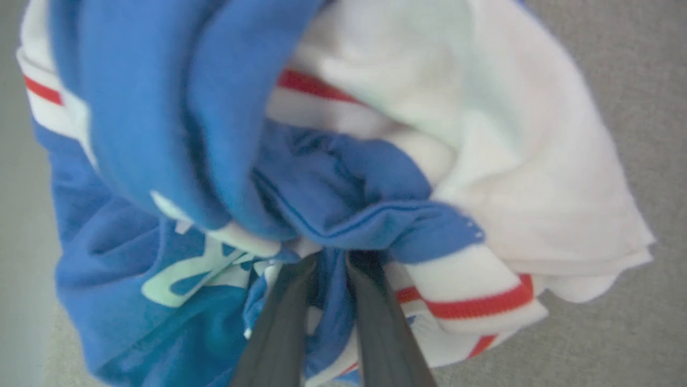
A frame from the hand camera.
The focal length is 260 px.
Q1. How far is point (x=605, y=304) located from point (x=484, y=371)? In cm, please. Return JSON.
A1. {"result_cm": 6.4}

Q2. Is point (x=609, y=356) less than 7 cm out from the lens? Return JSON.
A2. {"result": false}

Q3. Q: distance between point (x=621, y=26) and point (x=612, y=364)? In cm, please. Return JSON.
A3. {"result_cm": 17.6}

